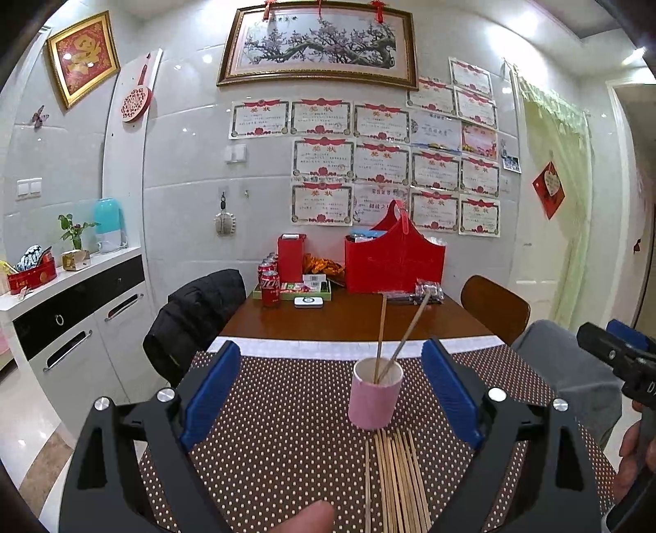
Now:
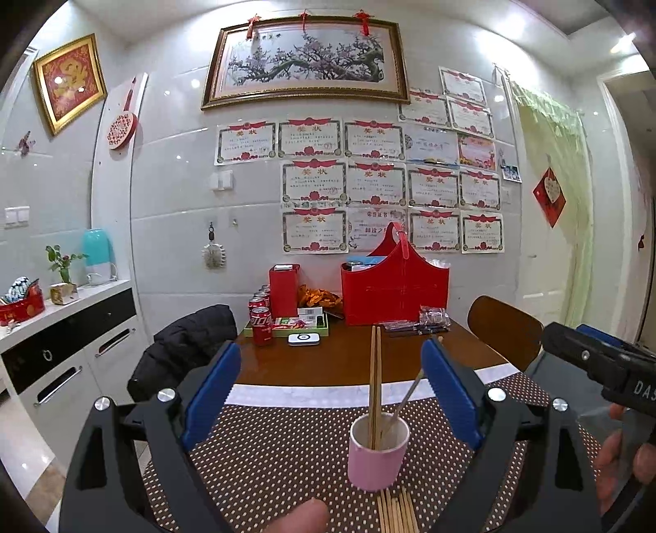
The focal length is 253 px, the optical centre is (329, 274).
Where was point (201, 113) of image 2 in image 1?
[216, 89]
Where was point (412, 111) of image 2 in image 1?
[419, 98]
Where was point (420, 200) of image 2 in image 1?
[422, 181]
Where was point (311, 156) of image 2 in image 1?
[322, 135]
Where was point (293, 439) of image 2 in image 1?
[300, 384]
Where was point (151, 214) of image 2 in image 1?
[164, 184]
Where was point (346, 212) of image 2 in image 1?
[352, 188]
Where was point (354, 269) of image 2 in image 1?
[356, 240]
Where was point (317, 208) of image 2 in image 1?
[324, 183]
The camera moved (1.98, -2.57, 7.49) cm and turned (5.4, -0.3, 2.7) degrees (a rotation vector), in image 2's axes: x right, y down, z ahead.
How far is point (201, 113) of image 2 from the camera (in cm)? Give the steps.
Same point in image 1: (216, 89)
Lens distortion: too large to triangulate
Depth ≈ 90.9 cm
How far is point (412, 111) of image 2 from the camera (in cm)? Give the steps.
Same point in image 1: (419, 98)
Lens distortion: too large to triangulate
Depth ≈ 95.4 cm
